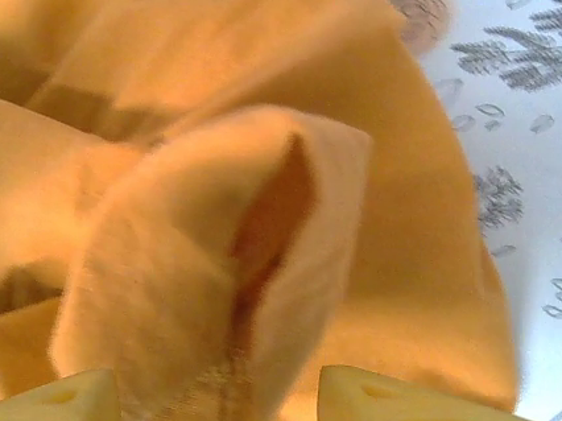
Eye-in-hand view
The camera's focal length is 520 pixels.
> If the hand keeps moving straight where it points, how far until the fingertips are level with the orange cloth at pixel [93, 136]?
6.3cm
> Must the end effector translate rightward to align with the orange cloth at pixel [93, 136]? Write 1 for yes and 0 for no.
0
